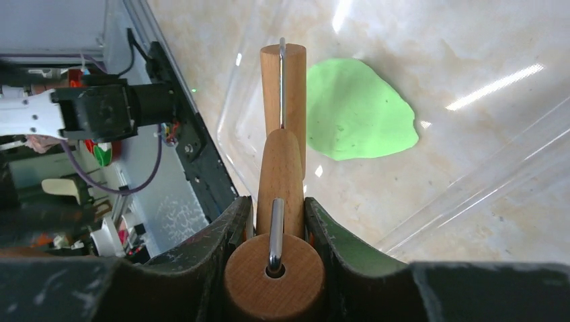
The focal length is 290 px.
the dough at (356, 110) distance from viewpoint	23.2 cm
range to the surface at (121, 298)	3.1 cm
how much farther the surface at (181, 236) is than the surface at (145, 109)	18.7 cm
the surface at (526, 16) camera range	15.1 cm
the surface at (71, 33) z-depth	62.0 cm
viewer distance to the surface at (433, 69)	18.9 cm
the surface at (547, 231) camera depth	16.7 cm
